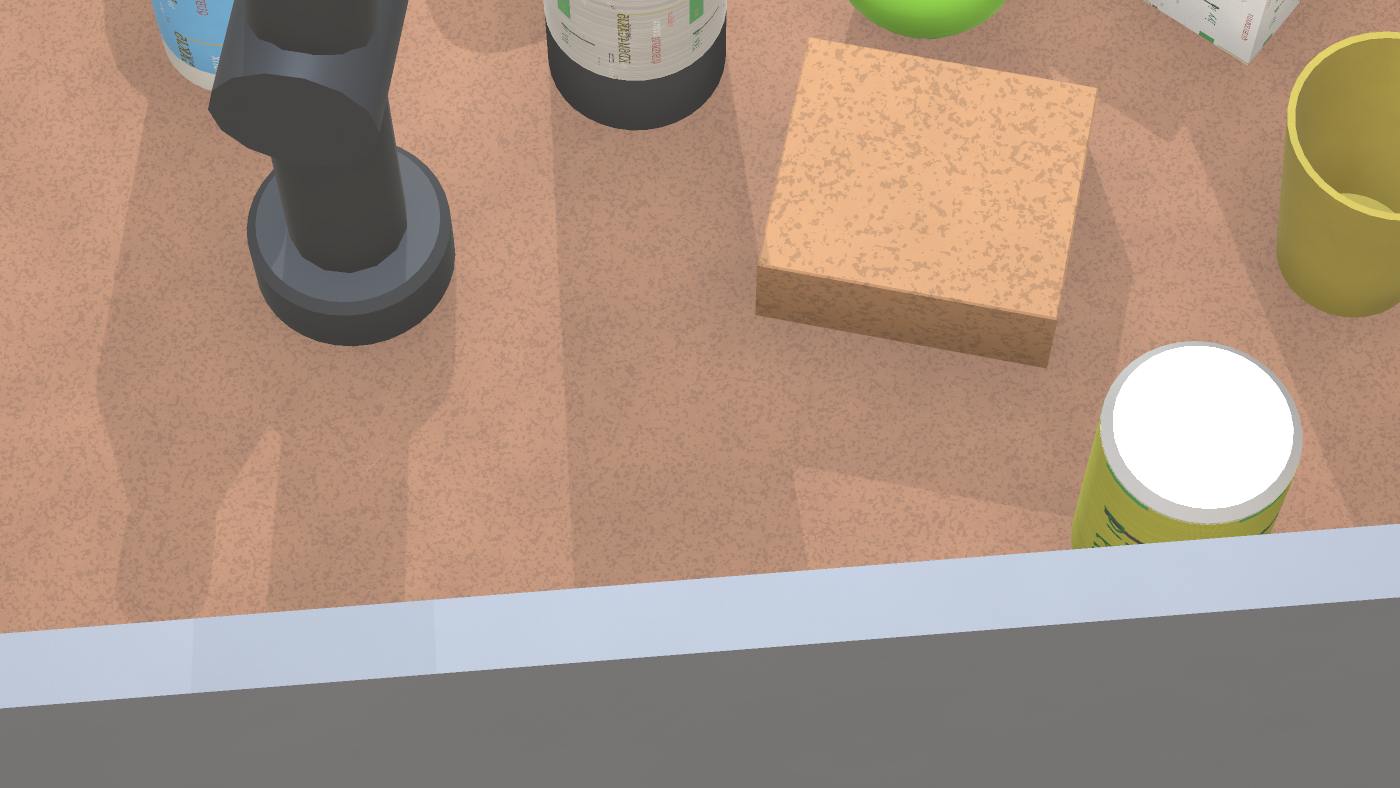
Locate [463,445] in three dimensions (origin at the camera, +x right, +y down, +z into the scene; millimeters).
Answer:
(-95, 21, 1285)

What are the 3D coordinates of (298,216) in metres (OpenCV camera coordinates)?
(-0.157, -0.069, 1.250)

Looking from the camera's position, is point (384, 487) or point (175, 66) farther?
point (175, 66)

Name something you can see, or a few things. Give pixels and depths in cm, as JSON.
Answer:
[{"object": "can", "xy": [1188, 450], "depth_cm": 116.3}]

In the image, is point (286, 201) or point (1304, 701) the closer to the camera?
point (1304, 701)

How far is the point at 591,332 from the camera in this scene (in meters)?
1.308

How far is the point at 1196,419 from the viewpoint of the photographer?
116.9 cm

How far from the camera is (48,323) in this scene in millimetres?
1309

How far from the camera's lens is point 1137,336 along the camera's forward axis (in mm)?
1307

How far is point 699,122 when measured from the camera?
1352 millimetres

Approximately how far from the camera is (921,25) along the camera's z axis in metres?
1.330

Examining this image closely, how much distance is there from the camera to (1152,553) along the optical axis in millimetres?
811

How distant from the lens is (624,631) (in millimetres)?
802

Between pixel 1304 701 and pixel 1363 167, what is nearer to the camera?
pixel 1304 701

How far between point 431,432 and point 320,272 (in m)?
0.078

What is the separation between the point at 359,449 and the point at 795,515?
0.177 metres

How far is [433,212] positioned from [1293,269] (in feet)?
1.149

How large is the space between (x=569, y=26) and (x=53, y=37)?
236 millimetres
